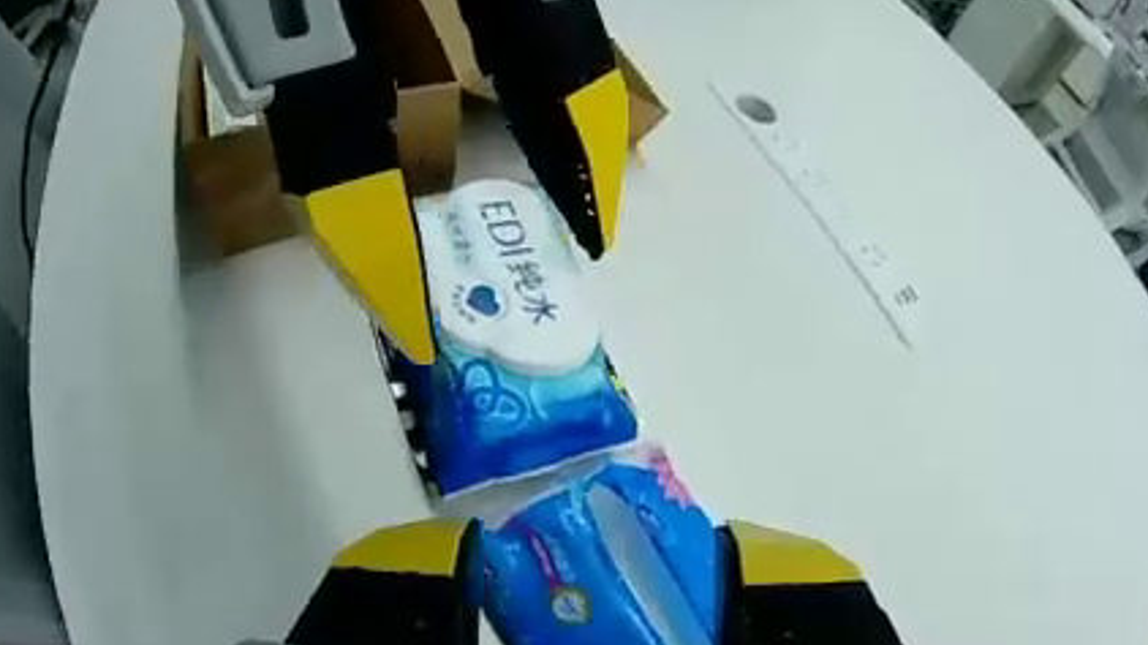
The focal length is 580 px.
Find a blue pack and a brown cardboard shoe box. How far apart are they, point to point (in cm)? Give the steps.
Blue pack: pixel (520, 395), depth: about 23.4 cm
Brown cardboard shoe box: pixel (428, 55), depth: about 32.8 cm
Gap in the image plane: about 19.6 cm
Depth gap = 32.8 - 23.4 = 9.4 cm
Distance = sqrt(gap in the image plane^2 + depth gap^2) = sqrt(19.6^2 + 9.4^2) = 21.7 cm
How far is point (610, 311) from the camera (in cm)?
34.0
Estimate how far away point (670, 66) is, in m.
0.508
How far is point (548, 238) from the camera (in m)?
0.281
